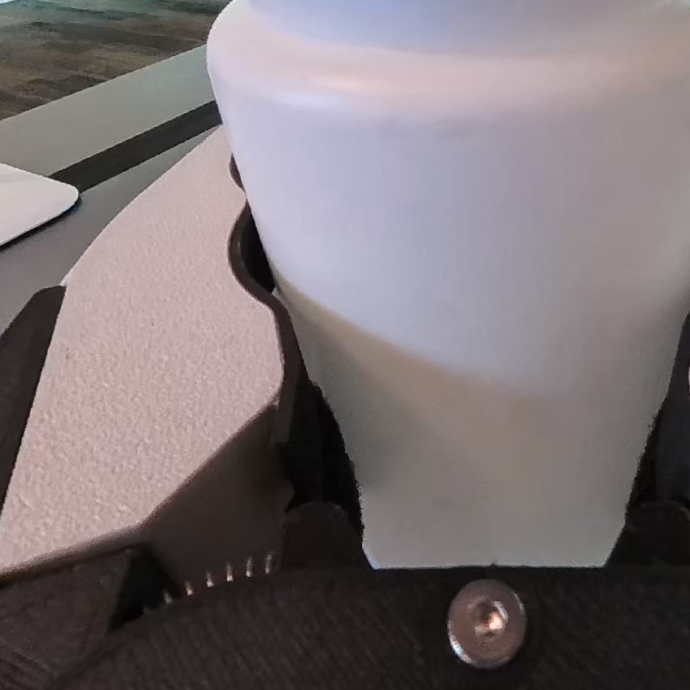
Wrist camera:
Out of the surface at (599, 17) and the surface at (49, 358), which one is the farther away?
The surface at (49, 358).

depth from camera for the surface at (391, 17)
No need to be exact.
6cm.

How far away does the surface at (446, 522) sit from the point where this was shot? No need to be exact.
11cm.

what is distance between the surface at (446, 522) and the surface at (599, 17)
No need to be exact.
8cm.

Would you say the surface at (569, 365) sits under 10cm away from the camera? Return a boolean.
True

